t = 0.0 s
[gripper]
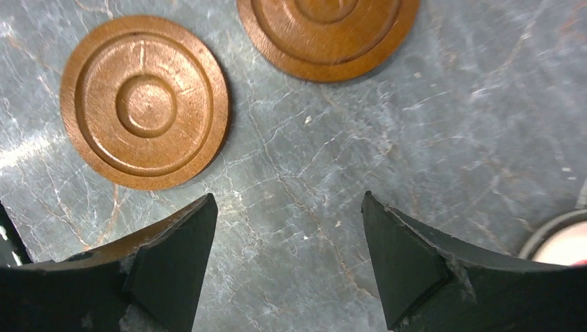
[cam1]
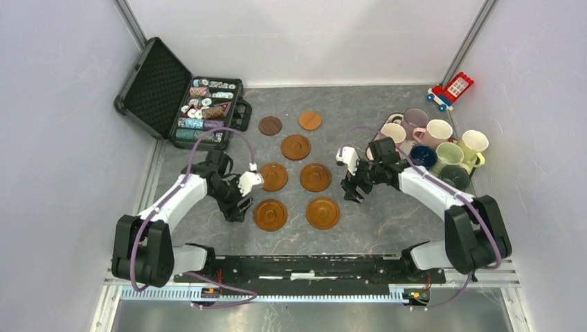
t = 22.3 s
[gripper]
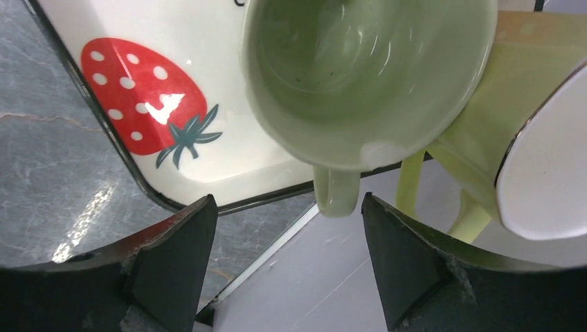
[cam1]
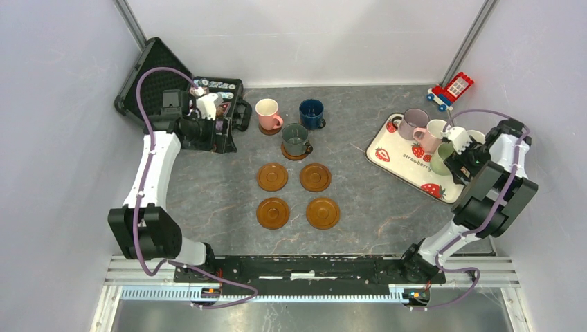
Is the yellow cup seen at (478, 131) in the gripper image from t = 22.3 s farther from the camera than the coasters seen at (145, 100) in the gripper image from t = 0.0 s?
No
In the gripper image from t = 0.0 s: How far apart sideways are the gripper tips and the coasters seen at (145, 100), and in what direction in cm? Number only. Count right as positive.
-9.3
